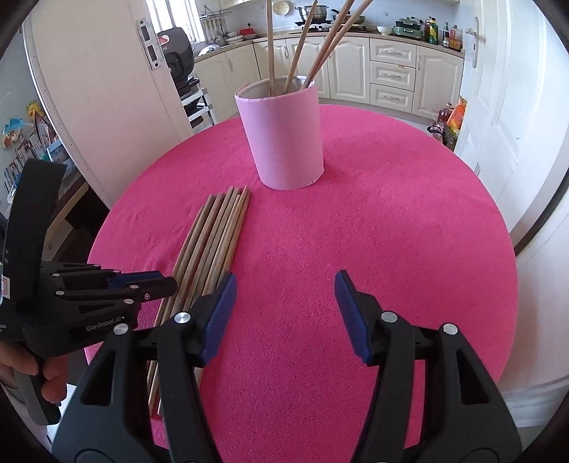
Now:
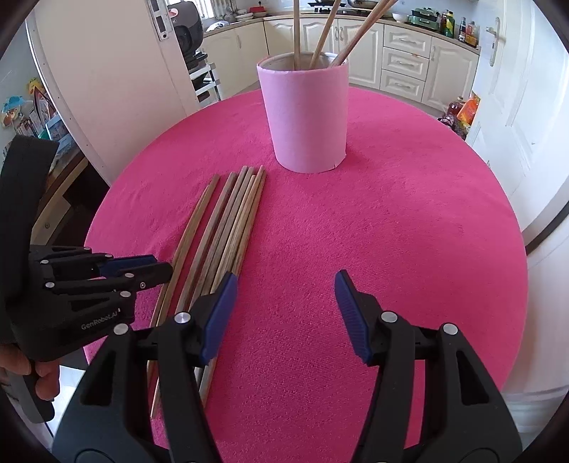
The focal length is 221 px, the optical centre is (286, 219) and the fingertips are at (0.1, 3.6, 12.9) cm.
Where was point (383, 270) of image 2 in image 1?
[360, 275]
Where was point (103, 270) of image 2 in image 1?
[112, 284]
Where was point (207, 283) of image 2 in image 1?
[197, 293]
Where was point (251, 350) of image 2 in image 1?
[237, 351]
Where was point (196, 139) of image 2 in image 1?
[188, 164]
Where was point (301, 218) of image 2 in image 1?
[281, 231]
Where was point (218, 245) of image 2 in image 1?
[207, 259]
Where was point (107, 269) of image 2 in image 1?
[115, 283]
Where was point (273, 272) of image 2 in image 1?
[256, 281]
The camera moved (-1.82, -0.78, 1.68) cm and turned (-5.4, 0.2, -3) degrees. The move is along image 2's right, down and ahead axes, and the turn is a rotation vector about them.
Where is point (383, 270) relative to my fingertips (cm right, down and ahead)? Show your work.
Match in image 1: (360, 275)
Lens distortion: too large to triangulate
Depth ≈ 15.4 cm
Right of the camera ≈ 7.4 cm
Down from the camera ≈ 3.9 cm
From the fingertips = (right, down, depth) - fingertips = (7.4, 3.9, 15.4) - (0.1, 3.6, 12.9) = (7.3, 0.3, 2.5) cm
Would the fingertips close on that exact spot? no
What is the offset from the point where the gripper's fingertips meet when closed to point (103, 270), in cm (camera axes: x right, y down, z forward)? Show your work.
Match in image 1: (112, 284)
Lens distortion: too large to triangulate
Depth ≈ 12.4 cm
Right of the camera ≈ -14.4 cm
Down from the camera ≈ 4.0 cm
From the fingertips = (right, down, depth) - fingertips = (-14.4, 4.0, 12.4) - (0.1, 3.6, 12.9) = (-14.5, 0.4, -0.5) cm
Would the fingertips close on that exact spot? no
